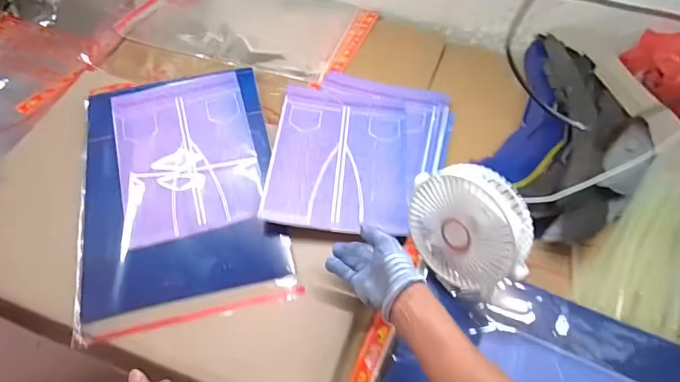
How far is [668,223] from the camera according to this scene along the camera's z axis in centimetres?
63.8

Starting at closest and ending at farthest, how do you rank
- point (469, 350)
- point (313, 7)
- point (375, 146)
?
1. point (469, 350)
2. point (375, 146)
3. point (313, 7)

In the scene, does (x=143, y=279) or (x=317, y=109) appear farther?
(x=317, y=109)

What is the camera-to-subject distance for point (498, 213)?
469 millimetres

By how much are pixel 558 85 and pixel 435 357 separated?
60.0 centimetres

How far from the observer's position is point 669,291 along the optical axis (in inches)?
23.44

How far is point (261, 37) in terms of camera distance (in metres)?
0.920

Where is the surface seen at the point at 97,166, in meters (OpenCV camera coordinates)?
(-0.377, -0.039, 0.674)

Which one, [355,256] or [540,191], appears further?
[540,191]

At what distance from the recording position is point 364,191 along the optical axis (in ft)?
2.144

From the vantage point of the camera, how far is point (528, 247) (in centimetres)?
49.4

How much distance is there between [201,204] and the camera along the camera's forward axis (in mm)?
648

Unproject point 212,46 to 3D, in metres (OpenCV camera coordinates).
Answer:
(-0.256, -0.291, 0.875)

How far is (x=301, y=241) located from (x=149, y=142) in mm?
296

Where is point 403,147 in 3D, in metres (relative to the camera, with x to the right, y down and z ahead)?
(0.105, -0.071, 0.715)

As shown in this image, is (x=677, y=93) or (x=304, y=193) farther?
(x=677, y=93)

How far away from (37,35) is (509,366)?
3.501 feet

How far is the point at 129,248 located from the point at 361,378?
14.08 inches

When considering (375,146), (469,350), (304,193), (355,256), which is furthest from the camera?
(375,146)

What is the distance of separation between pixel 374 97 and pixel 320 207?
0.267 meters

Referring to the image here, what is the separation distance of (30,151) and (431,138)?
0.645 metres

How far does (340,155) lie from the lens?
696 mm

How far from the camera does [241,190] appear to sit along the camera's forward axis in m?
0.659
